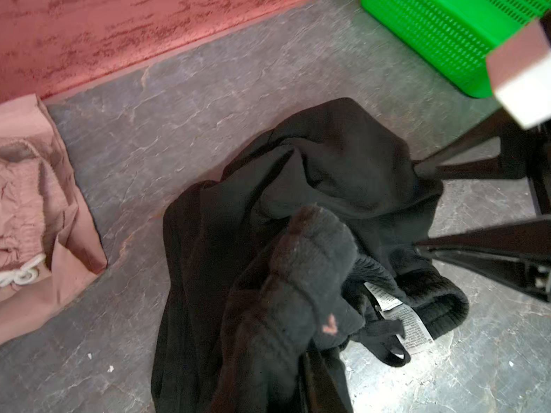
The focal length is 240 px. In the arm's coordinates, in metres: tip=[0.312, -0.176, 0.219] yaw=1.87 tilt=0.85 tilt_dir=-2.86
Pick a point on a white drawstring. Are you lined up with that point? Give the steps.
White drawstring: pixel (22, 276)
Going straight down, the gripper lands at: (269, 322)
Gap right in the picture ≈ -0.268 m
Gap up in the picture ≈ 0.046 m
Picture right, in the arm's axes = (cos(yaw), sin(yaw)) = (cos(1.87), sin(1.87)) = (-0.295, 0.956)
Picture up, in the arm's axes = (-sin(yaw), cos(yaw)) = (-0.956, -0.295)
Move = gap right × picture right + gap up × picture up = -0.268 × (-0.295, 0.956) + 0.046 × (-0.956, -0.295) = (0.035, -0.270) m
Goal = tip + move = (0.312, -0.176) + (0.035, -0.270) = (0.347, -0.446) m
Length of the move = √(0.035² + (-0.270)²) = 0.272 m
Lined up (within 0.02 m)? 0.272 ≥ 0.02, so no
